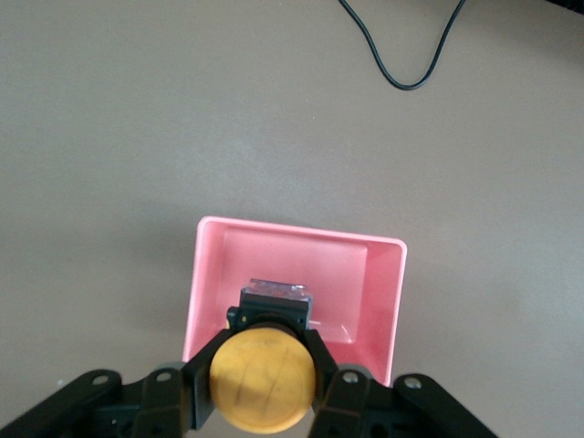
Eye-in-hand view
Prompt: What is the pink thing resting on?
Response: a plain grey surface

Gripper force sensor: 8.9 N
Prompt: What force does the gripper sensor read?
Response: The gripper force sensor reads 8.9 N.

Prompt: What depth does the camera see the point at 464,247 at? No need to be exact. Tell me briefly.
Response: 13 inches, roughly.

Prompt: Determine whether the spot @ 260,380 is located at a distance greater than 4 inches from the camera.
Response: Yes.

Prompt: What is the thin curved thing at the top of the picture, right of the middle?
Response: It is a dark cable.

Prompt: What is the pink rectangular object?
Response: a shallow plastic tray

Prompt: What distance is the point at 400,285 from the camera at? No need to be exact. Answer in a sentence.
Response: It's 10 inches away.

Prompt: how far apart the point at 186,51 and the point at 321,385
No need to be exact. Tell me briefly.
Response: Straight line: 11 inches.

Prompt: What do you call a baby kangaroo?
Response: a joey

